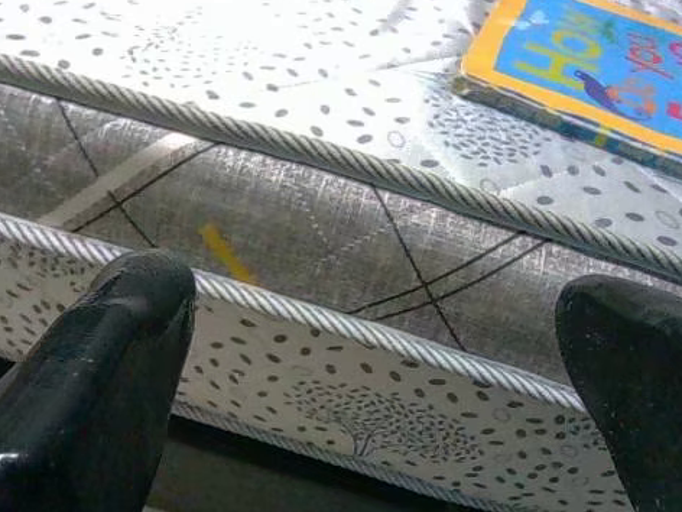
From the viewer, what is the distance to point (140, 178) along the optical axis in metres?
0.26

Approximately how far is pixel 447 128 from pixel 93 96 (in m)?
0.16

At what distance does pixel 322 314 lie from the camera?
26.9 centimetres

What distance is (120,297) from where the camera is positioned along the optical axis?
7.7 cm

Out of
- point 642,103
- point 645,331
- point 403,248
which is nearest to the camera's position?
point 645,331

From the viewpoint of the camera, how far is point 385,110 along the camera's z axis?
287 mm

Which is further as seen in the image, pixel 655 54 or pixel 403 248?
pixel 655 54

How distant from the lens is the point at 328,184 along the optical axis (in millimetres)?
252

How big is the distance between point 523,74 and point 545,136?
1.73 inches

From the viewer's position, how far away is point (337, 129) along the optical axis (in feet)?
0.89

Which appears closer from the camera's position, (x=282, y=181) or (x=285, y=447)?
(x=282, y=181)

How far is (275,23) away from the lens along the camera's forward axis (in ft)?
1.08

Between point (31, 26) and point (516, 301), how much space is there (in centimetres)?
26.5

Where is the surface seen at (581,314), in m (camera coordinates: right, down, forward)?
(0.039, 0.009, 0.094)

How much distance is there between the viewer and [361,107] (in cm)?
28.6

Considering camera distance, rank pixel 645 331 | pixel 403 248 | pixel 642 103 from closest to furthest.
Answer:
1. pixel 645 331
2. pixel 403 248
3. pixel 642 103

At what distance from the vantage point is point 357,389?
11.52 inches

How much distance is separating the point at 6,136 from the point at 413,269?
0.620 ft

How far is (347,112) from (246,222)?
7.5 cm

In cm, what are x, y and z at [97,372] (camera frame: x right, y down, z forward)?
(-2.6, 1.3, 6.4)

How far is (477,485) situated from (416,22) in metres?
0.28

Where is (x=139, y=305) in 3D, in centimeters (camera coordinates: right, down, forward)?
(-2.6, 0.7, 7.7)

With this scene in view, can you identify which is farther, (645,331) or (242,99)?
(242,99)
